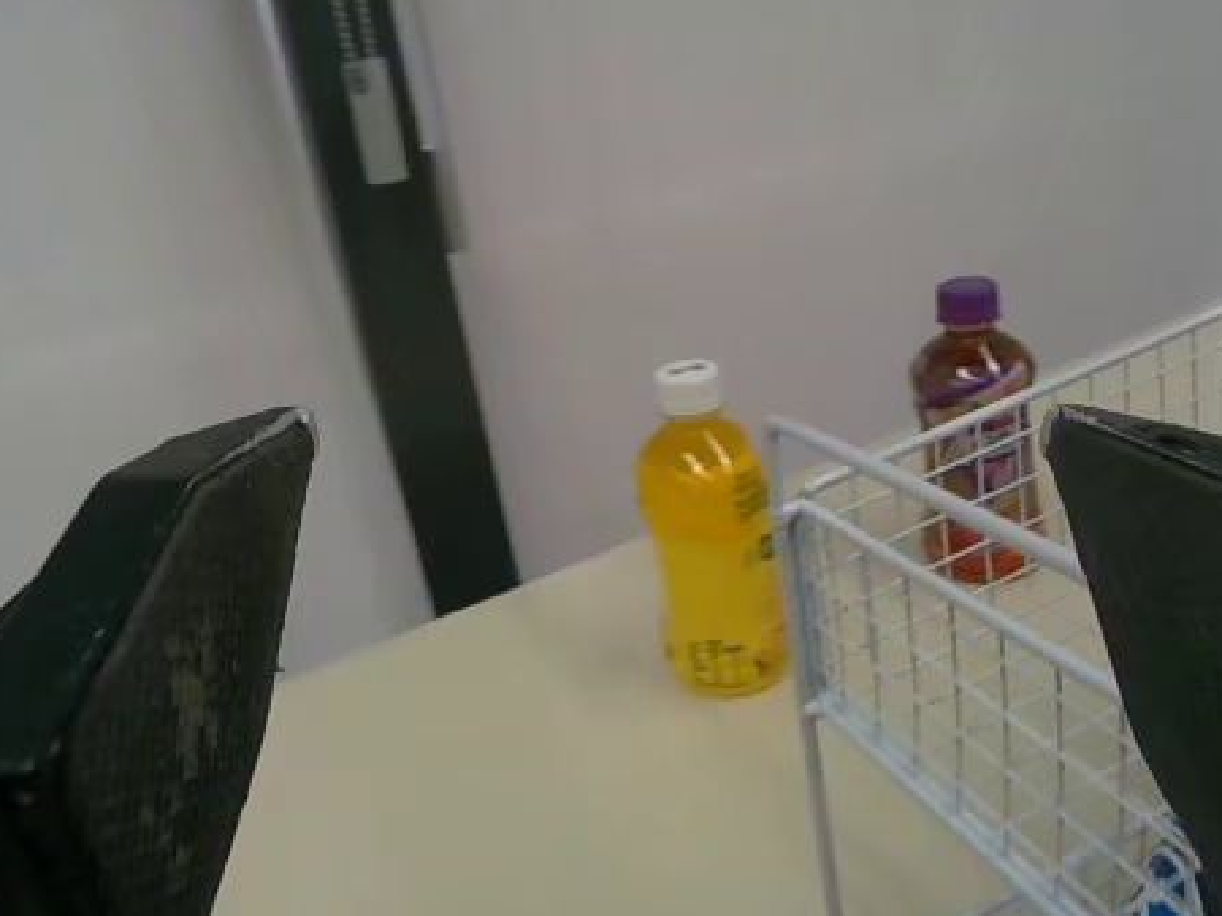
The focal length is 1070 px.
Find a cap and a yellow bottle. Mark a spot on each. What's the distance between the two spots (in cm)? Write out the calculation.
Cap: at (686, 388), depth ≈ 46.7 cm
Yellow bottle: at (700, 472), depth ≈ 46.5 cm
Gap in the image plane ≈ 3.7 cm
Depth gap = 46.7 - 46.5 = 0.2 cm
Total distance = sqrt(gap in the image plane^2 + depth gap^2) = sqrt(3.7^2 + 0.2^2) = 3.7 cm
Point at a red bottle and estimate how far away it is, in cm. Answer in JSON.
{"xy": [976, 364], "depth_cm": 51.1}
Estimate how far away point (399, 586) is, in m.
0.741
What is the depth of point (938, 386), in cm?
51.7
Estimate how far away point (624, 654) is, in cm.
54.5
